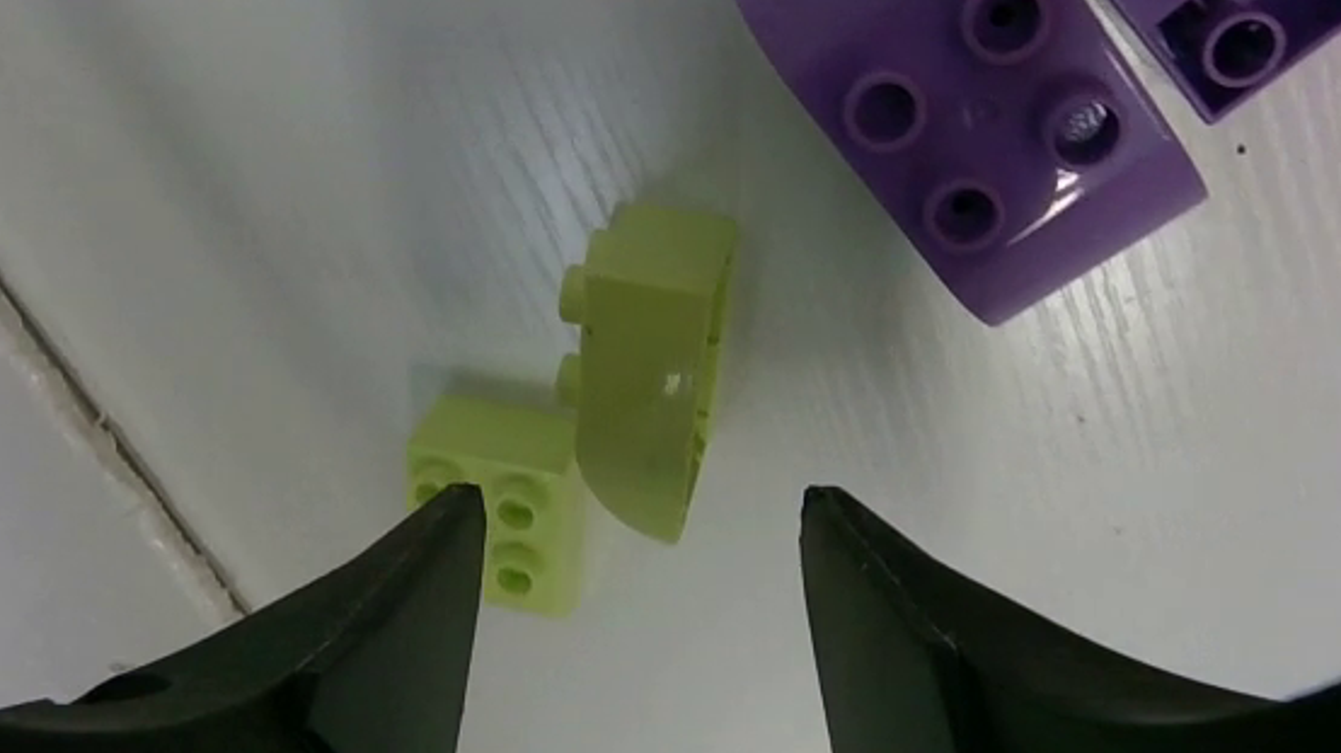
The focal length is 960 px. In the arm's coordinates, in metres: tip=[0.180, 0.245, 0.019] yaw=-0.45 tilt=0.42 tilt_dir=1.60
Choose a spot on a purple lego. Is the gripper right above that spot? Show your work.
Purple lego: pixel (916, 15)
Where the gripper would land: (647, 481)
Offset right in the image ≈ 0.033 m
Offset up in the image ≈ 0.074 m
Image right, in the arm's axes = (cos(yaw), sin(yaw)) = (cos(-0.45), sin(-0.45)) = (0.900, -0.435)
Image up, in the arm's axes = (-sin(yaw), cos(yaw)) = (0.435, 0.900)
Move = offset right × image right + offset up × image up = 0.033 × (0.900, -0.435) + 0.074 × (0.435, 0.900) = (0.062, 0.052) m
Goal = tip + move = (0.180, 0.245) + (0.062, 0.052) = (0.242, 0.297) m
Length of the move = √(0.062² + 0.052²) = 0.081 m
Lined up (within 0.02 m)? 0.081 ≥ 0.02, so no
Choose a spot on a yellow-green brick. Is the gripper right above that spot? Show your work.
Yellow-green brick: pixel (511, 451)
Where the gripper would land: (647, 481)
Offset right in the image ≈ -0.030 m
Offset up in the image ≈ -0.008 m, after correcting for the viewing angle (in raw pixels, the point is above the landing spot)
Image right, in the arm's axes = (cos(yaw), sin(yaw)) = (cos(-0.45), sin(-0.45)) = (0.900, -0.435)
Image up, in the arm's axes = (-sin(yaw), cos(yaw)) = (0.435, 0.900)
Move = offset right × image right + offset up × image up = -0.030 × (0.900, -0.435) + (-0.008) × (0.435, 0.900) = (-0.030, 0.006) m
Goal = tip + move = (0.180, 0.245) + (-0.030, 0.006) = (0.150, 0.251) m
Length of the move = √((-0.030)² + 0.006²) = 0.031 m
Lined up (within 0.02 m)? 0.031 ≥ 0.02, so no
